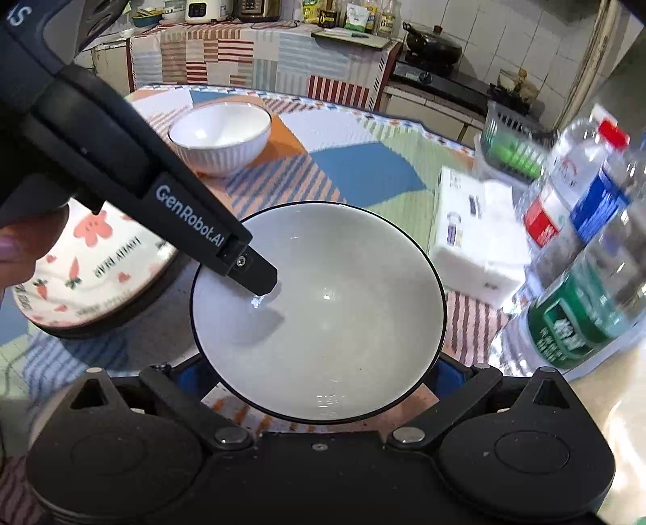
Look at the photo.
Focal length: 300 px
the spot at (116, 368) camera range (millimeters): 191
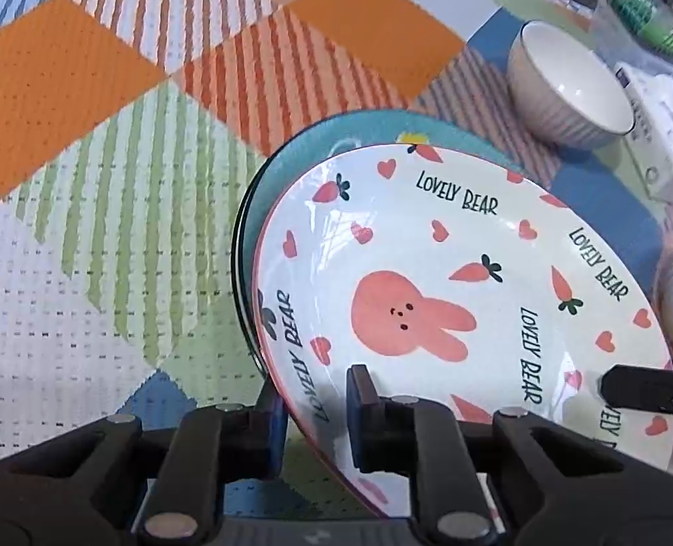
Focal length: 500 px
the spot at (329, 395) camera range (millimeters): 156
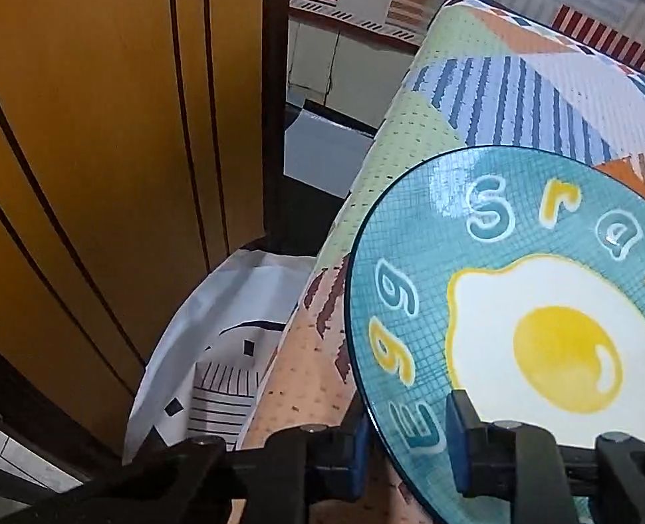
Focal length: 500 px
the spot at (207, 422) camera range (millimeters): 418
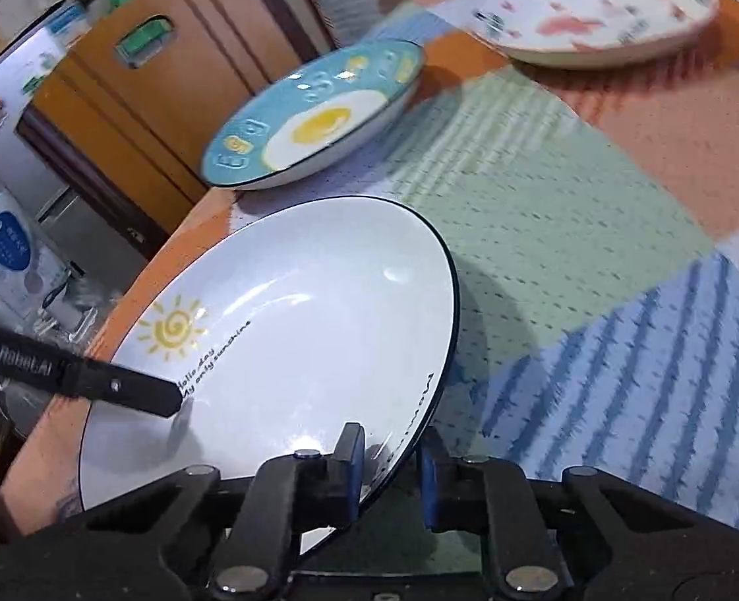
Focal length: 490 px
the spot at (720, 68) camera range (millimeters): 238
